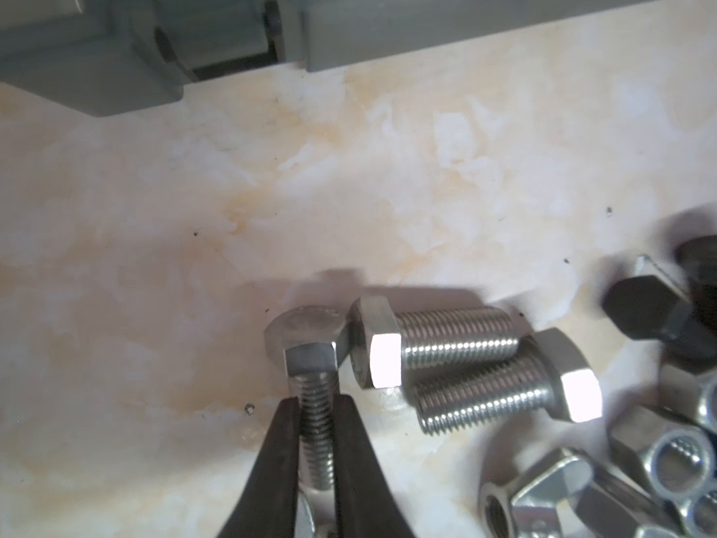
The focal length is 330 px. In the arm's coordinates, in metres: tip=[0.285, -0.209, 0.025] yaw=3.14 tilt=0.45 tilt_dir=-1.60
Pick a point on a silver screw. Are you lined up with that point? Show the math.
Silver screw: pixel (308, 340)
Where the gripper would land: (309, 420)
Error right in the image ≈ 0.000 m
Error up in the image ≈ 0.023 m
Image right, in the arm's axes = (cos(yaw), sin(yaw)) = (cos(3.14), sin(3.14)) = (-1.000, 0.002)
Image up, in the arm's axes = (-sin(yaw), cos(yaw)) = (-0.002, -1.000)
Move = error right × image right + error up × image up = 0.000 × (-1.000, 0.002) + 0.023 × (-0.002, -1.000) = (0.000, -0.023) m
New position = tip + move = (0.285, -0.209) + (0.000, -0.023) = (0.285, -0.232) m
Distance to move = √(0.000² + (-0.023)²) = 0.023 m
Lined up (within 0.02 m)? 0.023 ≥ 0.02, so no
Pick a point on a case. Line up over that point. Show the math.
Case: pixel (499, 13)
Where the gripper would land: (309, 420)
Error right in the image ≈ 0.054 m
Error up in the image ≈ 0.108 m
Image right, in the arm's axes = (cos(yaw), sin(yaw)) = (cos(3.14), sin(3.14)) = (-1.000, 0.002)
Image up, in the arm's axes = (-sin(yaw), cos(yaw)) = (-0.002, -1.000)
Move = error right × image right + error up × image up = 0.054 × (-1.000, 0.002) + 0.108 × (-0.002, -1.000) = (-0.054, -0.108) m
New position = tip + move = (0.285, -0.209) + (-0.054, -0.108) = (0.231, -0.317) m
Distance to move = √((-0.054)² + (-0.108)²) = 0.121 m
Lined up before moving (within 0.02 m)? 0.121 ≥ 0.02, so no
